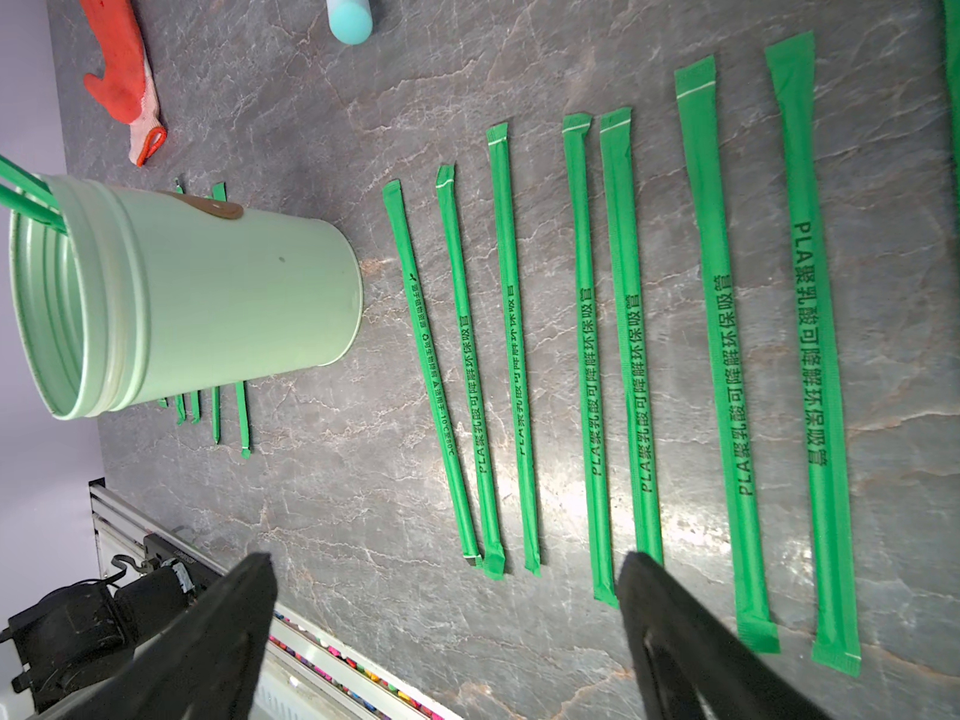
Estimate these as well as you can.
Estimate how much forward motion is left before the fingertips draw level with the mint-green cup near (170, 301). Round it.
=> ~4 inches.
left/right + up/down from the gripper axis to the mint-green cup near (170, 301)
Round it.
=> 5 inches to the left / 1 inch up.
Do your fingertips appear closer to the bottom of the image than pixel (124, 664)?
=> No.
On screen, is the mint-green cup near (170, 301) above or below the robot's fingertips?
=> In the camera image, the mint-green cup near (170, 301) is above the robot's fingertips.
